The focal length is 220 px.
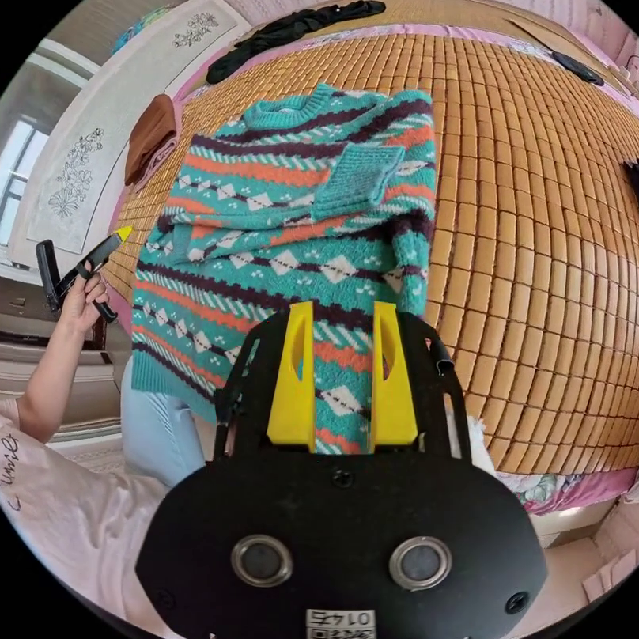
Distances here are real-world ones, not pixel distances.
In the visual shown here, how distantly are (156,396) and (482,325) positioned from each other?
55.5cm

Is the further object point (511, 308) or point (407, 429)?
point (511, 308)

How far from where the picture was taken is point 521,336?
0.163 metres

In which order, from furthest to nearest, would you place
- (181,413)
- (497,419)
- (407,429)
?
(181,413) > (497,419) > (407,429)

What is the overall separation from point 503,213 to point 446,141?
125 millimetres

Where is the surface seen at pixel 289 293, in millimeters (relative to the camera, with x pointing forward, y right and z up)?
(246, -34, 28)

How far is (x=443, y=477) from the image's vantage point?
4.2cm

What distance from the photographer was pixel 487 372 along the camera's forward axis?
0.177 m

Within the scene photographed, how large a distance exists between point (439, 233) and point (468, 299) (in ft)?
0.250

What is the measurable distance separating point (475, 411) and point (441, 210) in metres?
0.217

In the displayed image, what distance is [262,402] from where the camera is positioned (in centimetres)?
7.3

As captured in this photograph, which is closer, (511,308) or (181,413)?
(511,308)

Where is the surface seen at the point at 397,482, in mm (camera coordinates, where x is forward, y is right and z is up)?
(43, 17, -39)

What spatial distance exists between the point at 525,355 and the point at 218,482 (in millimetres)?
256

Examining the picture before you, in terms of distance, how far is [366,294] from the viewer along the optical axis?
0.211m

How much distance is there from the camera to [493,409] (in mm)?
171

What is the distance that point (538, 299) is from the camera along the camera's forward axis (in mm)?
154

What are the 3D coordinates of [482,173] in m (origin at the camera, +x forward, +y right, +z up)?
(0.180, 0.188, 0.171)

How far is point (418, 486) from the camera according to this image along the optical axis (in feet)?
0.136

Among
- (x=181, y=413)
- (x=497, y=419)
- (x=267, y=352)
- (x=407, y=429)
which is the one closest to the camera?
(x=407, y=429)

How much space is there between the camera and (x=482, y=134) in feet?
0.573

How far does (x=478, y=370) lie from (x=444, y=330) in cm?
5.5

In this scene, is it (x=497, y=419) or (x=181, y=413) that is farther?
(x=181, y=413)
